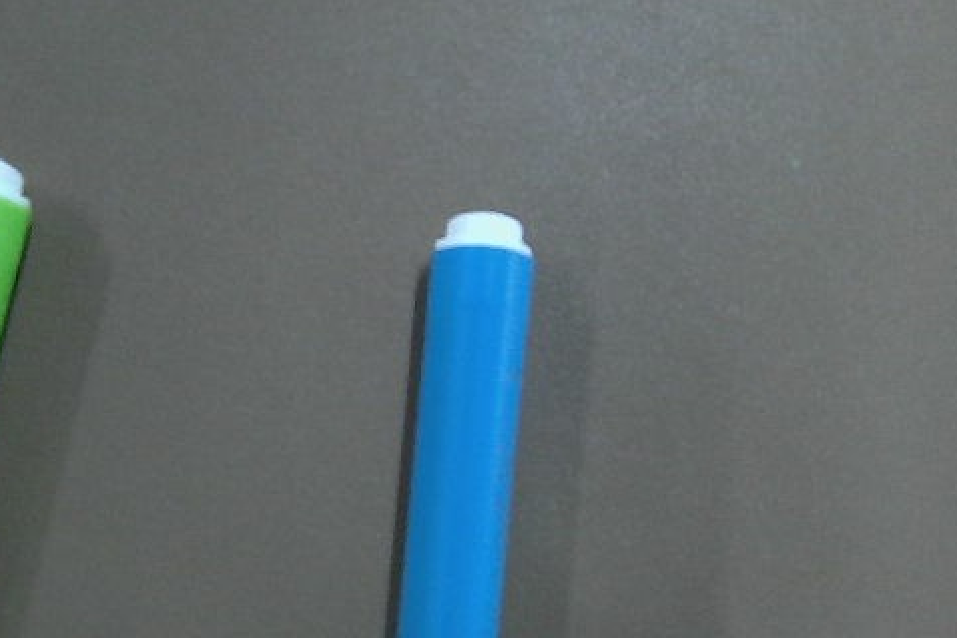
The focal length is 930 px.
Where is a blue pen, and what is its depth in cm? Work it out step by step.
Location: (480, 281)
Edges: (406, 550), (502, 559)
Apparent size = √((502 - 406)² + (559 - 550)²) = 96 px
Real size ≈ 1.5 cm
Depth = focal length · real size / apparent size = 930 · 1.5 / 96 = 14.5 cm
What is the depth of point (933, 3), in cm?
15.4
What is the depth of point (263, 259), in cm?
15.1
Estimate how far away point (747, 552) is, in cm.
15.2
